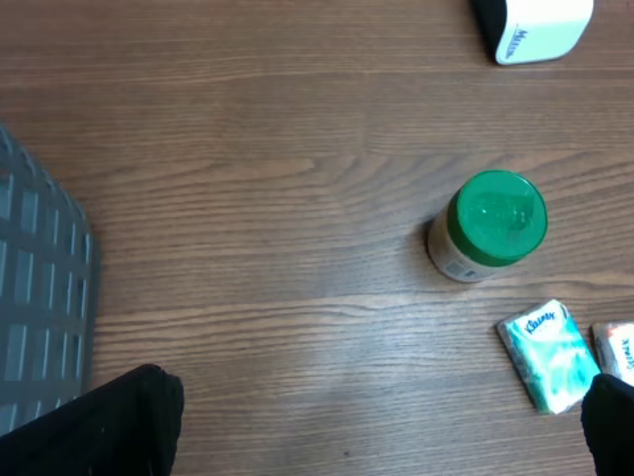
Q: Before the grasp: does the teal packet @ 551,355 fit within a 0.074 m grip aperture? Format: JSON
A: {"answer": true}
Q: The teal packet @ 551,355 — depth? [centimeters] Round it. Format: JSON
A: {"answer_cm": 32}
